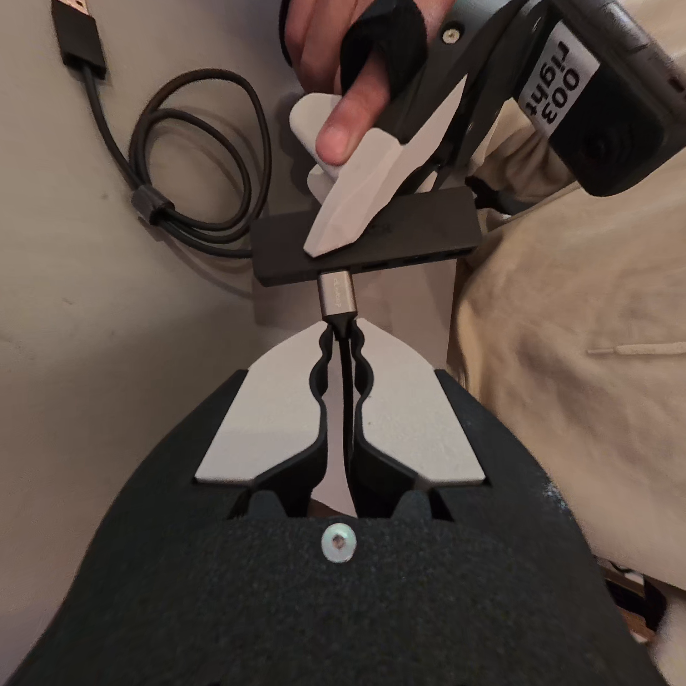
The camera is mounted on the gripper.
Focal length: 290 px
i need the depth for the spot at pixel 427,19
118 millimeters.
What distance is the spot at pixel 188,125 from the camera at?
166 millimeters.
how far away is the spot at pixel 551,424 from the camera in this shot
289 millimeters.
